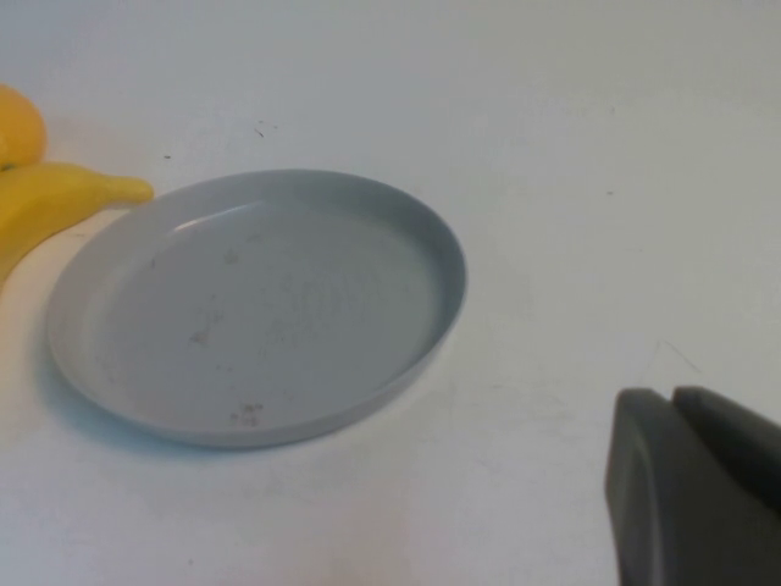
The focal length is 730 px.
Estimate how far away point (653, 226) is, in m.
0.384
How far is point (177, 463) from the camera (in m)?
0.274
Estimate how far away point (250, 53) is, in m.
0.556
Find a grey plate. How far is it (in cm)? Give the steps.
Pixel: (255, 305)
Edge pixels: (48, 344), (465, 275)
Span in the image = √((465 - 48)² + (344 - 275)²) = 423 px
True span ≈ 18.0 cm
Depth = focal length · true span / span in the image = 730 · 18.0 / 423 = 31.1 cm
